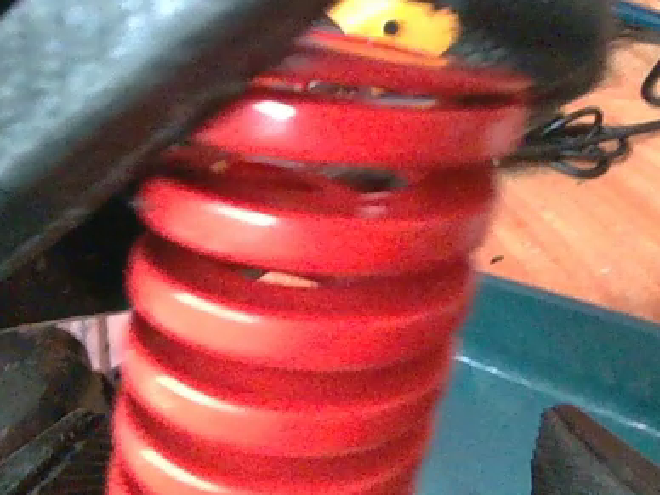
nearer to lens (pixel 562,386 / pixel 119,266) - Pixel 119,266
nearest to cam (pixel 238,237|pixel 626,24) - Pixel 238,237
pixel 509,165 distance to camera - 18.0 inches
